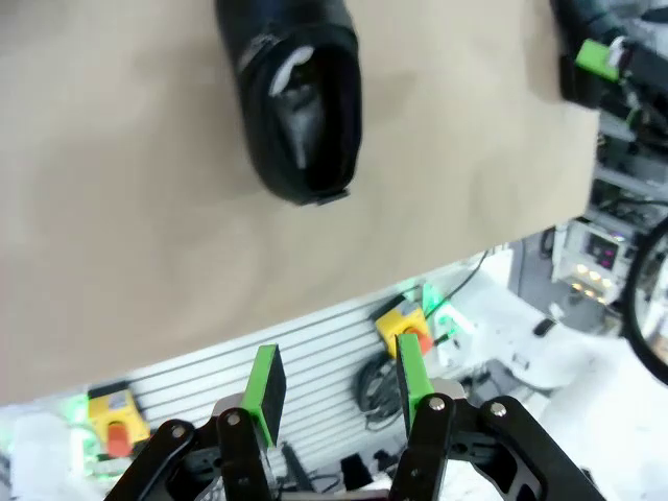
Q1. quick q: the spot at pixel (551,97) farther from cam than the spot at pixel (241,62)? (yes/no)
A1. yes

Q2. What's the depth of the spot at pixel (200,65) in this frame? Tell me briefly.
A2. 263 mm from the camera.

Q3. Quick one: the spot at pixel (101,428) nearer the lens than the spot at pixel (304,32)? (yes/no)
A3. no

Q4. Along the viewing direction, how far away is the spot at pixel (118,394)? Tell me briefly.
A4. Maybe 457 mm.

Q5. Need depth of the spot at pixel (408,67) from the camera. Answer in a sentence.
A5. Its depth is about 343 mm.

